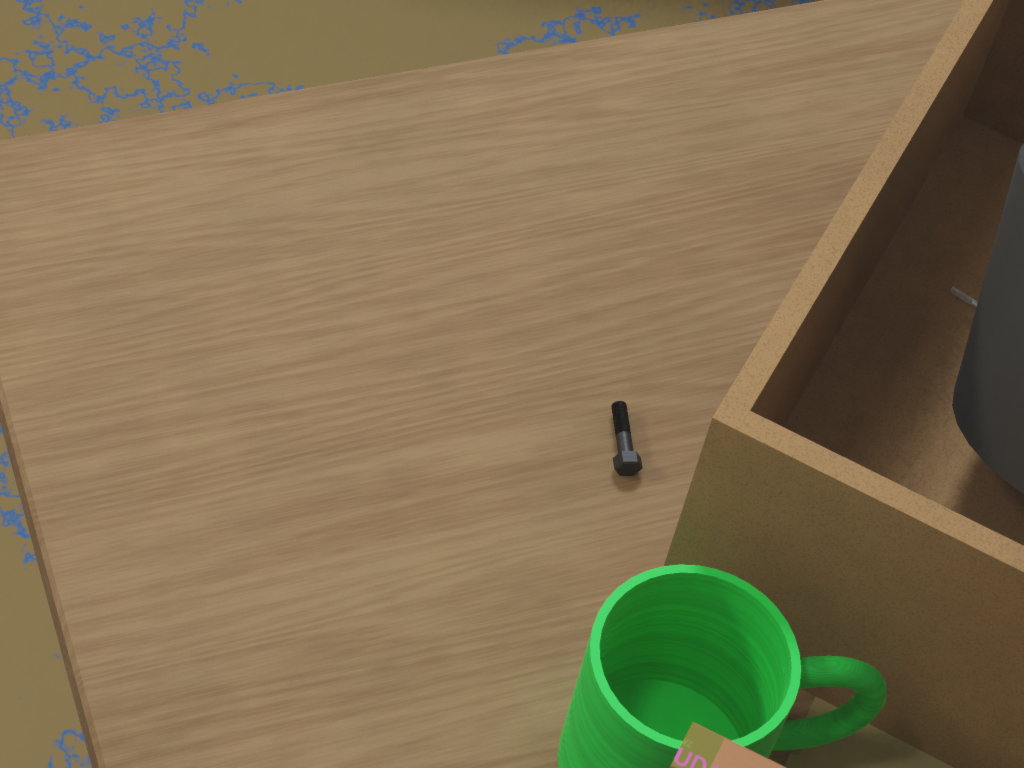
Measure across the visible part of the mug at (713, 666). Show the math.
True size ≈ 9.7 cm
Endpoints: (581, 666), (872, 666)
Apparent size = 872 − 581 = 291 px
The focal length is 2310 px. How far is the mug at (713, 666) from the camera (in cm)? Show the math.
Depth = focal length × true size ÷ apparent size = 2310 × 9.7 ÷ 291 = 77.0 cm
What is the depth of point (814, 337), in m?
0.82
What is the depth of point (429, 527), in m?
0.84
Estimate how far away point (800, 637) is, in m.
0.79
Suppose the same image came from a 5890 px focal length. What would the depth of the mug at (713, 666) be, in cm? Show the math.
Depth = focal length × true size ÷ apparent size = 5890 × 9.7 ÷ 291 = 196.3 cm
